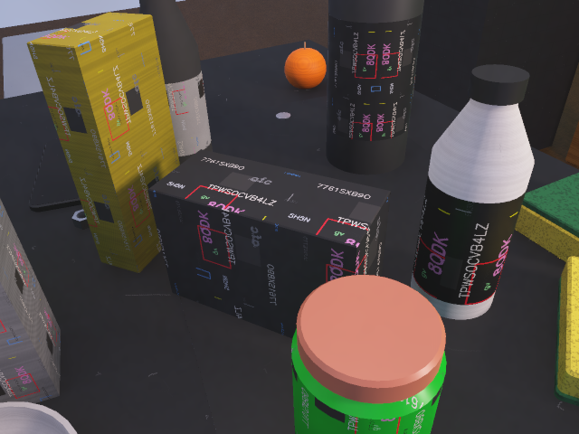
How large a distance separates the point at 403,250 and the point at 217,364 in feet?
0.608

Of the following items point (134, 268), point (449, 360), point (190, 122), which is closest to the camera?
point (449, 360)

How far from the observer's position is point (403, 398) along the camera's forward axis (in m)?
0.206

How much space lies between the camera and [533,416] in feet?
0.947

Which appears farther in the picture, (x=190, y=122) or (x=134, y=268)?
(x=190, y=122)

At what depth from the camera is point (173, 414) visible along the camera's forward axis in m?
0.295

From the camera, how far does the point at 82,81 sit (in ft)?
0.991

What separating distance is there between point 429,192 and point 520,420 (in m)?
0.146

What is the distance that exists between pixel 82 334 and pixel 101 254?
0.079 m

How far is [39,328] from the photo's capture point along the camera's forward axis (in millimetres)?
297

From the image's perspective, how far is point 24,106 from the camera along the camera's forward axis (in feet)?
2.344

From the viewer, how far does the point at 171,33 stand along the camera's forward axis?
42.0cm

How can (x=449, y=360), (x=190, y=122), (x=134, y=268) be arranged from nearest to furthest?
(x=449, y=360) < (x=134, y=268) < (x=190, y=122)

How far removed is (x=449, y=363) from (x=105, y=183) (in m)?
0.271

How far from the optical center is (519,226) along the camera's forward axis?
424 mm

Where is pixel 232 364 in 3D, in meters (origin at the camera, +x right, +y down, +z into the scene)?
(-0.038, 0.100, 0.322)

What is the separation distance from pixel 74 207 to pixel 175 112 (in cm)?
14.7

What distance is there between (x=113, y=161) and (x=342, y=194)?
166mm

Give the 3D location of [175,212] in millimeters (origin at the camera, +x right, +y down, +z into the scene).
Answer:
(-77, -3, 321)

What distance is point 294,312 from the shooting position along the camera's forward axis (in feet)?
1.054

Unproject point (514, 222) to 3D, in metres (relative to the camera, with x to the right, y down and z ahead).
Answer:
(0.142, 0.004, 0.310)
